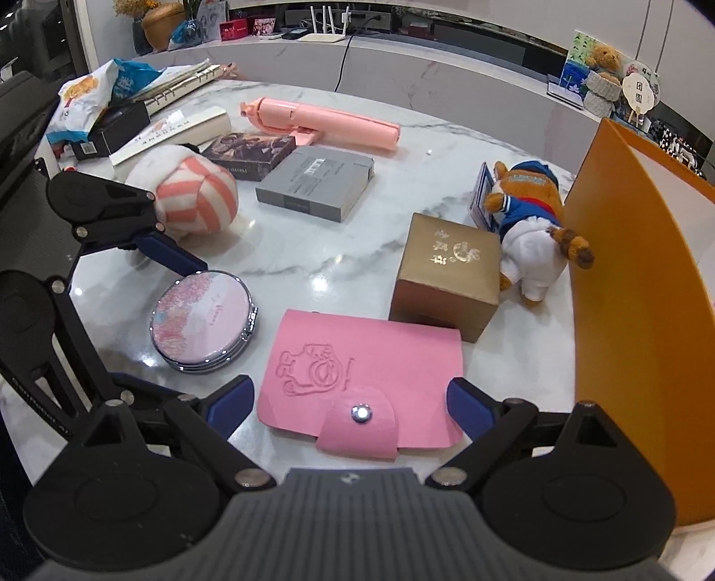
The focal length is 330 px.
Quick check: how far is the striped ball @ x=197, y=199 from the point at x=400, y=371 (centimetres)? roughly 16.7 cm
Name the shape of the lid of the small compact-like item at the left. Round, like a disc.
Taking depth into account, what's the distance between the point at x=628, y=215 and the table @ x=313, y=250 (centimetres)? roughly 22.1 cm
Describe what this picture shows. A black robotic gripper reaches over a marble-patterned tabletop holding a pink case with a snap, a gold box, a plush toy, a round compact-like item and various other small objects.
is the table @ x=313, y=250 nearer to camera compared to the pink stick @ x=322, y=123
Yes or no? yes
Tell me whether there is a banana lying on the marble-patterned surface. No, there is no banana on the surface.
